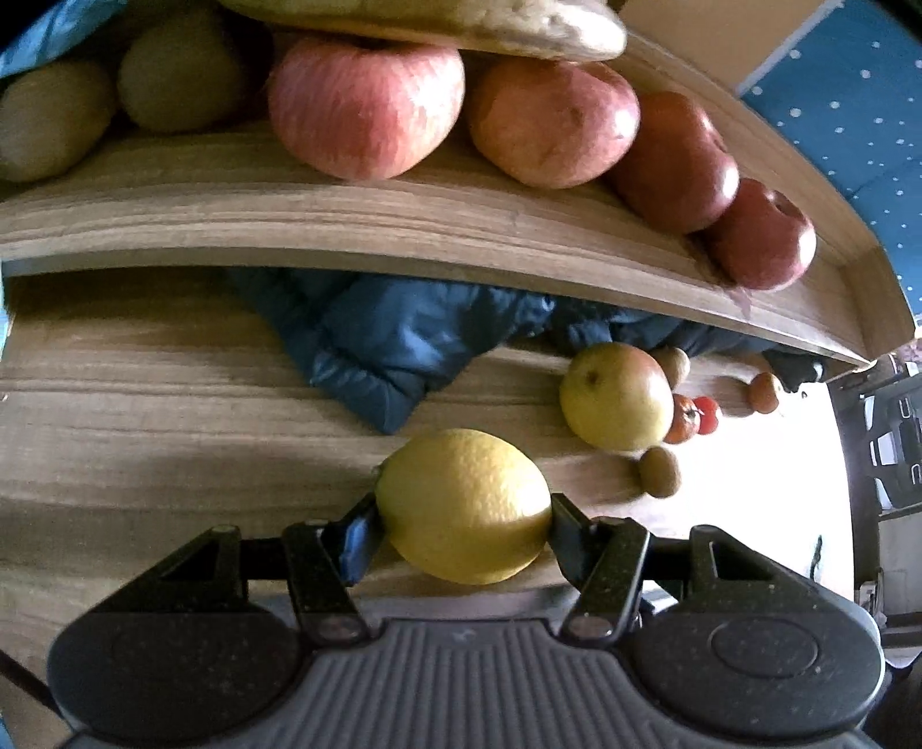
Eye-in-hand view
gripper aperture needed for the lemon at <462, 503>, in centimetres? Digits only. 6
Tell me the distance from the viewpoint to the dark blue puffy cloth at <379, 341>. Report lengths in centimetres. Digits only. 16
